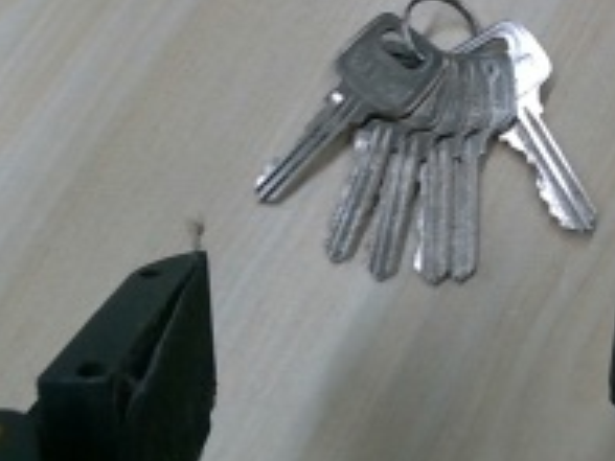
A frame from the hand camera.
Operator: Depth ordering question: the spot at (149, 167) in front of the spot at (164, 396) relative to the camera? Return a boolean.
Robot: false
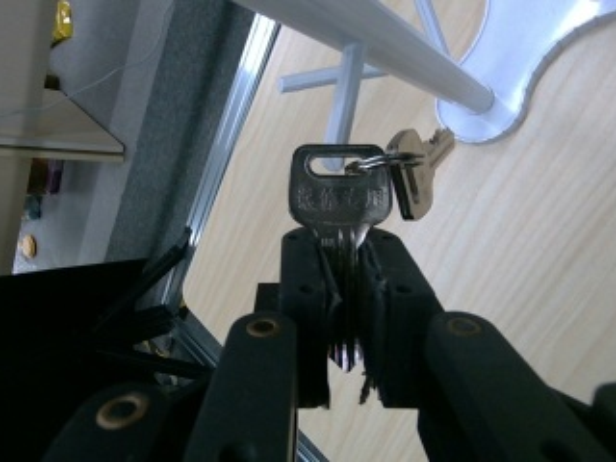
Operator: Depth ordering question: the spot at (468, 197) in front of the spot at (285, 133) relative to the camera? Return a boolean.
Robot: true
